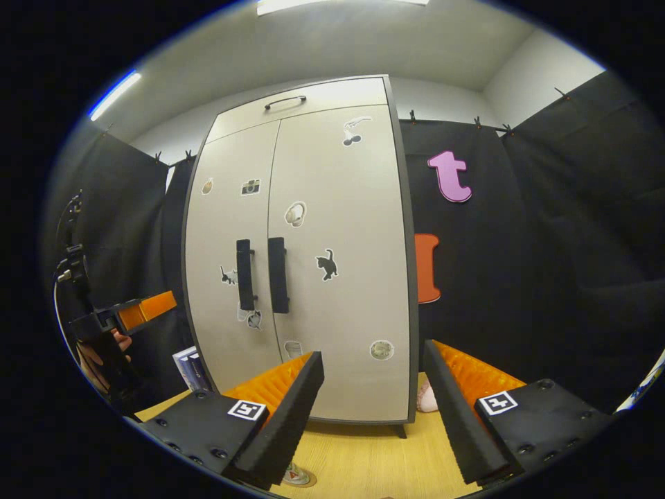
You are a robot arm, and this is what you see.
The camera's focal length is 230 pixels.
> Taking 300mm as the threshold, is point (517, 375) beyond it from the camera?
yep
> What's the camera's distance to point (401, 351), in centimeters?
35.1cm
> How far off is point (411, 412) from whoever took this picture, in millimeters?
344mm
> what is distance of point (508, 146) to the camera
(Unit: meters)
0.782m
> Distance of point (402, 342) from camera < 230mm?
nope
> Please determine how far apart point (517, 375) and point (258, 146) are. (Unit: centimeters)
149.8cm
